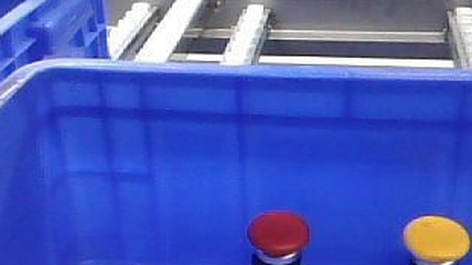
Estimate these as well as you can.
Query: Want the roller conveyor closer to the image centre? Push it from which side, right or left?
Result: right
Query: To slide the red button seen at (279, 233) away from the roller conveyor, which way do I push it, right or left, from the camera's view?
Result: left
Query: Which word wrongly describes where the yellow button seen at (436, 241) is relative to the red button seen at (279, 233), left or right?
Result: left
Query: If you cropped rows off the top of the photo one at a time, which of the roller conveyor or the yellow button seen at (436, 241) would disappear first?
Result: the roller conveyor
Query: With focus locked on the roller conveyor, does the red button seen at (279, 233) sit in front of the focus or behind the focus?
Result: in front of the focus
